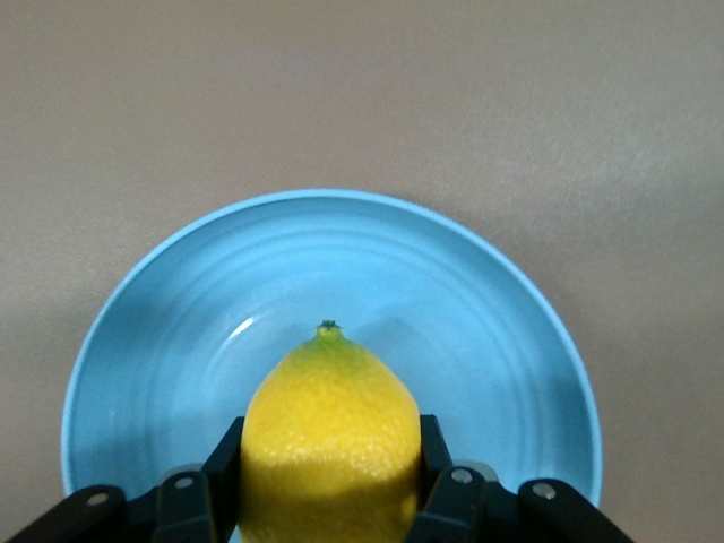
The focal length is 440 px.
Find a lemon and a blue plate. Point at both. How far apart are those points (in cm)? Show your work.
Lemon: pixel (330, 436), depth ≈ 11.6 cm
Blue plate: pixel (182, 344), depth ≈ 17.3 cm
Gap across the image ≈ 6.5 cm
Depth gap = 17.3 - 11.6 = 5.7 cm
Straight-line distance = √(gap across the image² + depth gap²) = √(6.5² + 5.7²) = 8.6 cm
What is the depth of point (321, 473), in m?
0.113
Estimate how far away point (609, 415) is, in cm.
17.7
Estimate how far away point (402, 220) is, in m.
0.157
